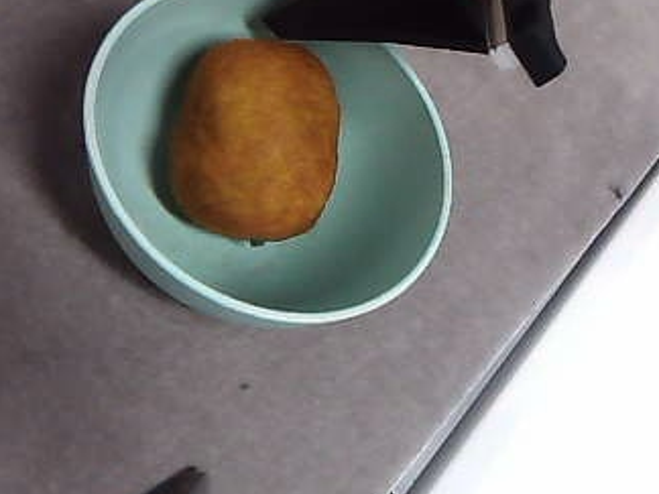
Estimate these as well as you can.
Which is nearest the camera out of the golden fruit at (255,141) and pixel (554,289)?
The golden fruit at (255,141)
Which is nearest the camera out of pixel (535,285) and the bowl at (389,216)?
The bowl at (389,216)
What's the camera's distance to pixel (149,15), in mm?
303 millimeters
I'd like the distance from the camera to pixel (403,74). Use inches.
13.0 inches
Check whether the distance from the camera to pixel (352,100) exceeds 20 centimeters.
Yep
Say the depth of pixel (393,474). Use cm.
33.3 centimeters
